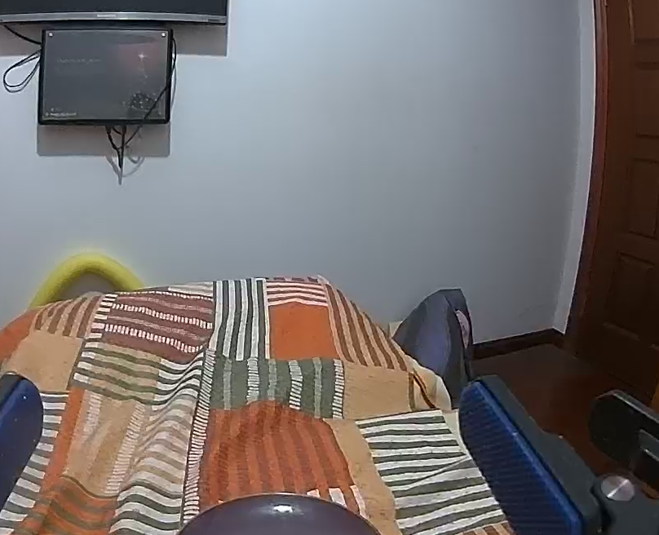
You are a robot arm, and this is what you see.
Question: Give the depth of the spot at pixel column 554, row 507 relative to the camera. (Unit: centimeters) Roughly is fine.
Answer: Approx. 8 centimeters.

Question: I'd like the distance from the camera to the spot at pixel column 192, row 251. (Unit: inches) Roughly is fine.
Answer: Approx. 62 inches.

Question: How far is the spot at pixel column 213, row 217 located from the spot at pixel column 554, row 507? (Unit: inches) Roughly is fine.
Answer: Approx. 62 inches.

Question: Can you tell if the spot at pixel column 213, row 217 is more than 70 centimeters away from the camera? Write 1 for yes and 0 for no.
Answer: 1

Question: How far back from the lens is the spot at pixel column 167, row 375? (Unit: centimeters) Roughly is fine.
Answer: Approx. 70 centimeters.

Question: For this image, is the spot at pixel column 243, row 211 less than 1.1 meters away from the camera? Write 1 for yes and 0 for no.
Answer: 0

